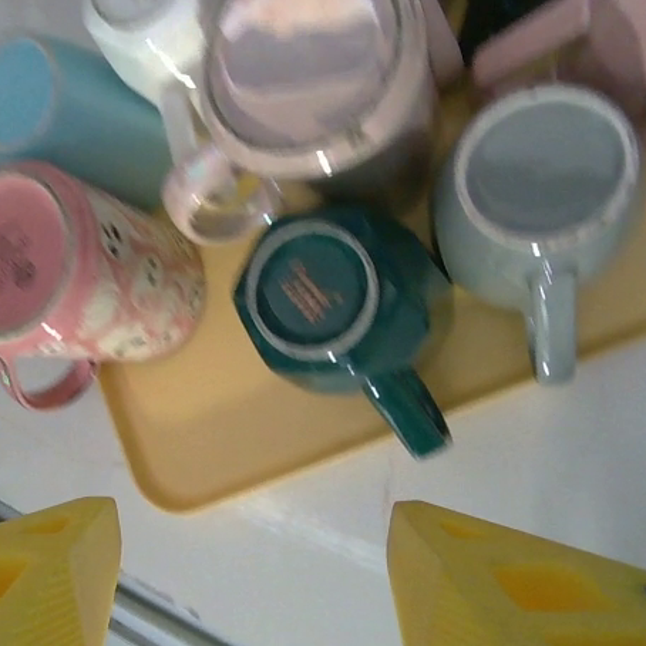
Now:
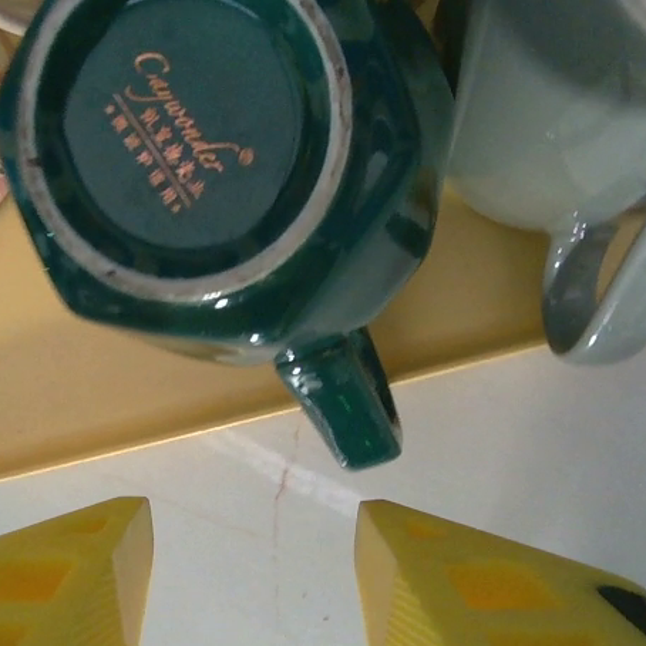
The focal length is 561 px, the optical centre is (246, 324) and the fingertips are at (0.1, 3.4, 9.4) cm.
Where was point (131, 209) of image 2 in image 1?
[294, 322]
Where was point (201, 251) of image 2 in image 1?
[323, 334]
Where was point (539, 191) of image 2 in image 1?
[503, 290]
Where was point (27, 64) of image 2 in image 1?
[250, 274]
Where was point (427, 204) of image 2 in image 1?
[420, 305]
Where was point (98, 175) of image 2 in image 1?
[280, 311]
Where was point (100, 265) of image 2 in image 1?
[282, 345]
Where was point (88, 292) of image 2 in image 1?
[276, 358]
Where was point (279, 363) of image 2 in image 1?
[364, 386]
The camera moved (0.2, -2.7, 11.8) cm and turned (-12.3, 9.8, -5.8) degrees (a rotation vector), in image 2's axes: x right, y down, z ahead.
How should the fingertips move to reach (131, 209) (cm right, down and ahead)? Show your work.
Match in image 1: (294, 322)
Lens distortion: small
Corrected for the turn = (294, 322) rotated by (12.3, -9.8, 5.8) degrees = (204, 200)
Shift in x = 204 - 131 = 73 px
Pixels from centre = 204 - 246 = -42 px
Depth = (focal length · move right - pixels from centre · move ahead) / shift = (561 · 0.2 - (-42) · 11.8) / 73 = (112.2 - (-495.6)) / 73 = 607.8 / 73 = 8.3 cm
Right of the camera = (x - centre x) · depth / focal length = (131 - 246) · 8.3 / 561 = -1.7 cm
Down from the camera = (y - centre y) · depth / focal length = (209 - 324) · 8.3 / 561 = -1.7 cm
From the fingertips = (right, down, depth) - fingertips = (-1.7, -1.7, 8.3) - (0.1, 3.4, 9.4) = (-1.8, -5.1, -1.1) cm
Between the fingers? no
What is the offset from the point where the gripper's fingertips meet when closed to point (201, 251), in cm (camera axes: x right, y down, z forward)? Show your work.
Match in image 1: (323, 334)
Lens distortion: small, but the point shifts too little to triangulate reliably
Depth by eye ≈ 7.5 cm
Right of the camera = (x - centre x) · depth / focal length = (201 - 246) · 7.5 / 561 = -0.6 cm
Down from the camera = (y - centre y) · depth / focal length = (251 - 324) · 7.5 / 561 = -1.0 cm
From the fingertips = (right, down, depth) - fingertips = (-0.6, -1.0, 7.5) - (0.1, 3.4, 9.4) = (-0.7, -4.4, -1.9) cm
Between the fingers? no
